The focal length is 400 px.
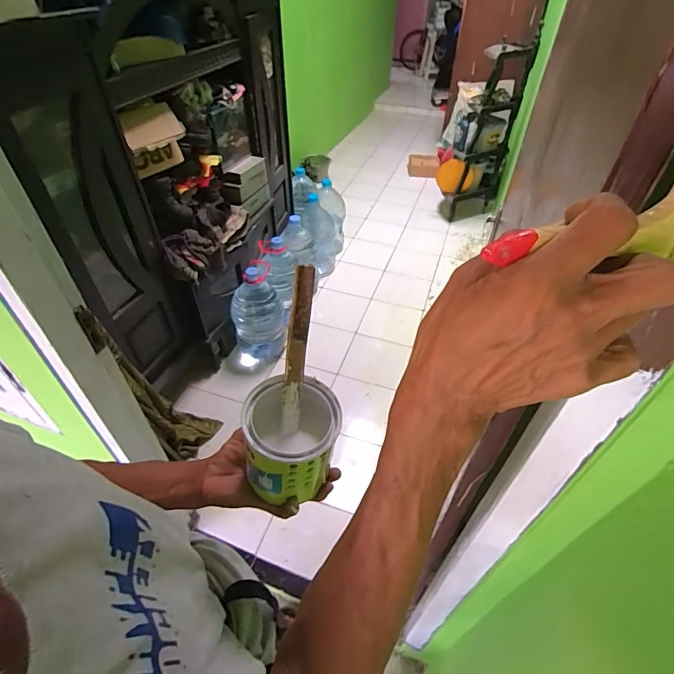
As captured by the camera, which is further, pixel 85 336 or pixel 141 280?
pixel 141 280

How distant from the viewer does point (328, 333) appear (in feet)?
7.167

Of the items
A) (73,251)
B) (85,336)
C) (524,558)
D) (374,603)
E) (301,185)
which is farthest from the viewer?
(301,185)

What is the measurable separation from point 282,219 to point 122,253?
1239 mm

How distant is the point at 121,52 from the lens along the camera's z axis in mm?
1283

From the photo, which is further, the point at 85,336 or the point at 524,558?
the point at 85,336

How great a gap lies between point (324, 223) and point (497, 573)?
2.229 m

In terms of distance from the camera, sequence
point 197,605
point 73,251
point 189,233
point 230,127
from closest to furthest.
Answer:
point 197,605, point 73,251, point 189,233, point 230,127

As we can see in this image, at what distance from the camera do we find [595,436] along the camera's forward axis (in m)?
0.384

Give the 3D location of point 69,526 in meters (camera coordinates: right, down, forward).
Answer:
(-0.163, 0.115, 0.245)

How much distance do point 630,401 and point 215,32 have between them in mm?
1963

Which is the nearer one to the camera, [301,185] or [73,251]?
[73,251]

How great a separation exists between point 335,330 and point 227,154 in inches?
39.60

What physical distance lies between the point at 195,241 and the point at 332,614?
156.1cm

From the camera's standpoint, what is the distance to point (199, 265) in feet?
5.225

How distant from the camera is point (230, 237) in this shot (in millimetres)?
1792

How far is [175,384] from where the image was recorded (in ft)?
5.889

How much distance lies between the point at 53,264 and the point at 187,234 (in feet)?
3.042

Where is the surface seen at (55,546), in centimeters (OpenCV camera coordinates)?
(-15.7, 11.7, 22.5)

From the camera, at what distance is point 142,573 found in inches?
12.12

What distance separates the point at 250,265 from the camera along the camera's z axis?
1886 mm

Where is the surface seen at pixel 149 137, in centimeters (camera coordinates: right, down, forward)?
(-64.4, -68.4, 138.1)

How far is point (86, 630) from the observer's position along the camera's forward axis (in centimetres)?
21.6
